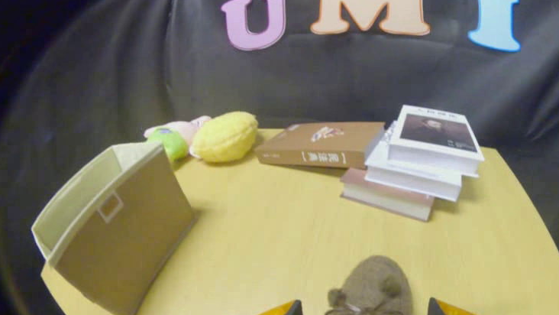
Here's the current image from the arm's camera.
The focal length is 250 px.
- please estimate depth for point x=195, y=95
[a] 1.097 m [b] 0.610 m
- [a] 1.097 m
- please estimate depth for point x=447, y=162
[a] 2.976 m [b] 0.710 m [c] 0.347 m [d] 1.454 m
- [c] 0.347 m
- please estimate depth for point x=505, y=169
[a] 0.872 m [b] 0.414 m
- [b] 0.414 m
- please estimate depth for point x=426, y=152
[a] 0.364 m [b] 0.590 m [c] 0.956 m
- [a] 0.364 m
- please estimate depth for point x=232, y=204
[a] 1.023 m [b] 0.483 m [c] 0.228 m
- [b] 0.483 m
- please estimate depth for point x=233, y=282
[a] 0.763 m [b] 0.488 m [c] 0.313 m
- [c] 0.313 m
